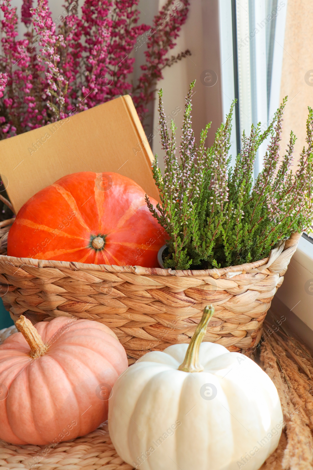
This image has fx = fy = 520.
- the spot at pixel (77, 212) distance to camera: 587mm
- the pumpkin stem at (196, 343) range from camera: 436mm
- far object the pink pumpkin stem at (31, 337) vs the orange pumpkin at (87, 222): The orange pumpkin
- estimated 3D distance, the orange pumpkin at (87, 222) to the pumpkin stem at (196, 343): 213mm
